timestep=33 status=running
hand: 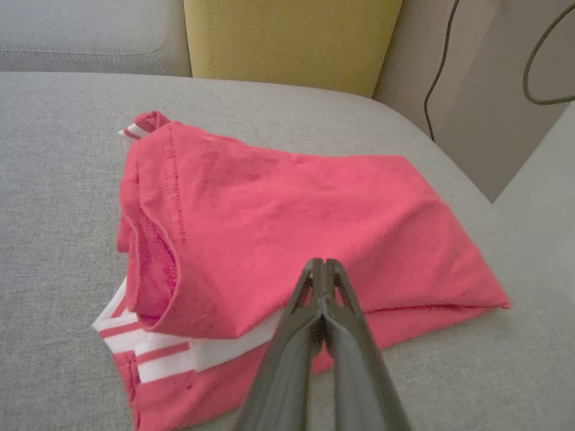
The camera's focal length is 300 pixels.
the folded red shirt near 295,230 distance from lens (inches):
7
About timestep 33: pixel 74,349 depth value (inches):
6
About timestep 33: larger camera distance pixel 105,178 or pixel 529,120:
pixel 529,120
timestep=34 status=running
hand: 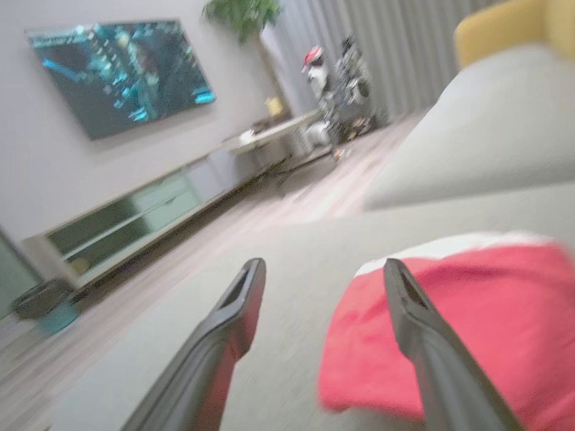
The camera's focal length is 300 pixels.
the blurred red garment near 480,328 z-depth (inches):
6
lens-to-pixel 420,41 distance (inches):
125
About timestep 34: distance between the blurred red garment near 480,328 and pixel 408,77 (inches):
151
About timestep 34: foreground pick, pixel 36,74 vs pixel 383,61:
pixel 36,74
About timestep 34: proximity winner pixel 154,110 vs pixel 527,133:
pixel 527,133
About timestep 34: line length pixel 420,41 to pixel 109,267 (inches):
138
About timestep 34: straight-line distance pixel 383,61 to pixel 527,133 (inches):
132
